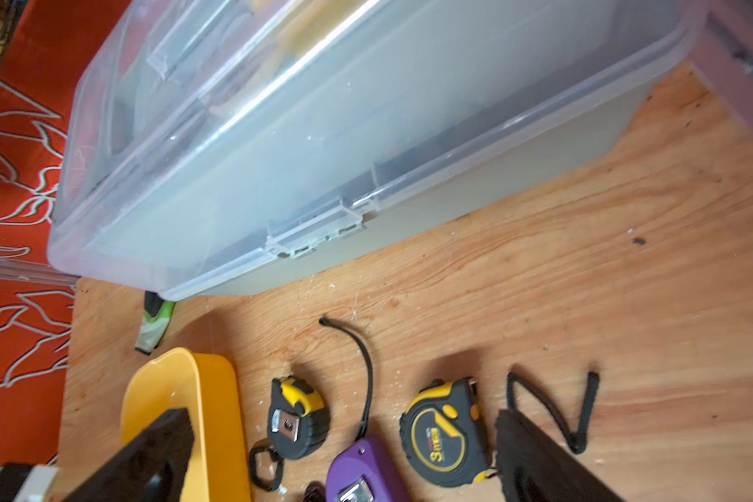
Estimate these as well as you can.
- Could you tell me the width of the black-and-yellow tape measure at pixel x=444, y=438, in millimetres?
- Probably around 62 millimetres.
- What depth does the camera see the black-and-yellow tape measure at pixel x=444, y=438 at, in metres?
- That's 0.224 metres.
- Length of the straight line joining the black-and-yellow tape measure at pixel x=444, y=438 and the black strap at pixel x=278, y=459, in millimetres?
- Just about 201 millimetres.
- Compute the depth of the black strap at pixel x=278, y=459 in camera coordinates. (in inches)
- 13.2 inches.
